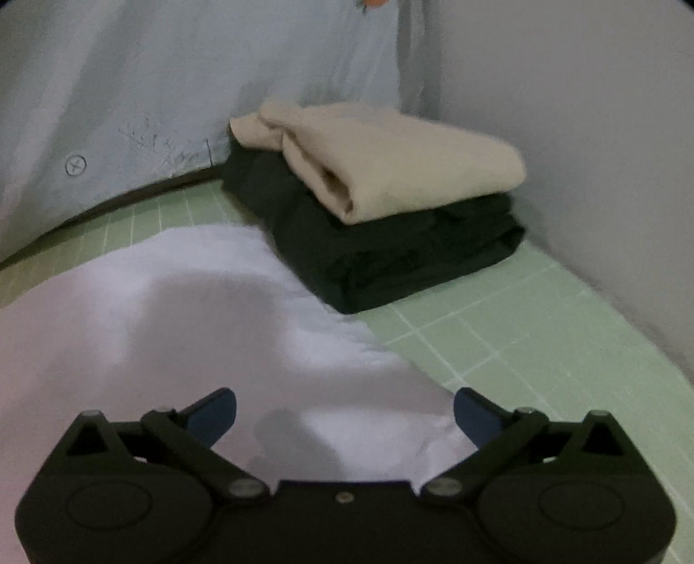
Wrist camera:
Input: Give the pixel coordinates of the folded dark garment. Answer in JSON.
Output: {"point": [386, 251]}
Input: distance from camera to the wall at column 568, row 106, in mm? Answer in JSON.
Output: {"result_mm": 236}
